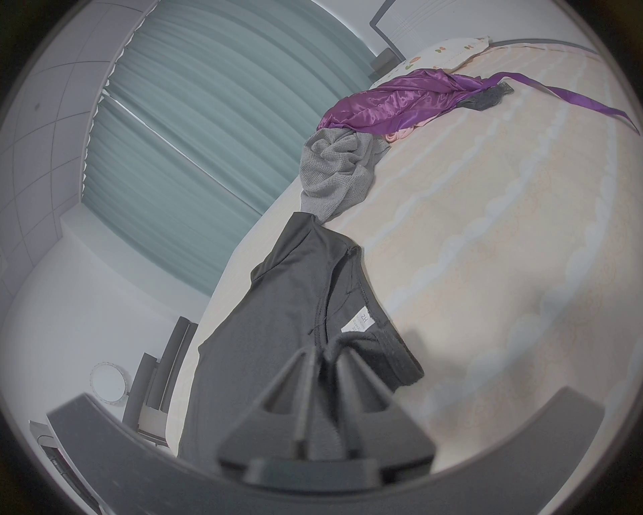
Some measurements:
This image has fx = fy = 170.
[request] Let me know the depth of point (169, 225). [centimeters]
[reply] 156.6 centimeters.
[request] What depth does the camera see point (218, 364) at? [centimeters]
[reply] 31.0 centimeters.
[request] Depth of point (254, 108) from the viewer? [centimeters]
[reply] 105.2 centimeters.
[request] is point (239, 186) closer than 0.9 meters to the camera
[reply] No.
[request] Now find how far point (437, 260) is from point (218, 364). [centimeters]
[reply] 43.5 centimeters.
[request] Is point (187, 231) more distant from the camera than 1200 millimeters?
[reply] Yes.
